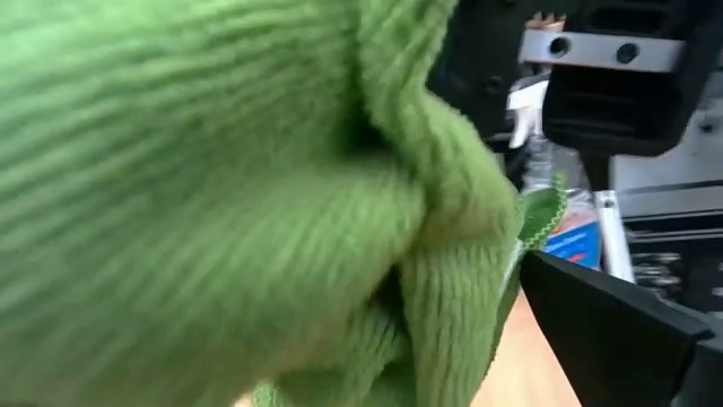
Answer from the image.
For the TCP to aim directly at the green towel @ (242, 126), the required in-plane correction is 0.028m left and 0.048m up.
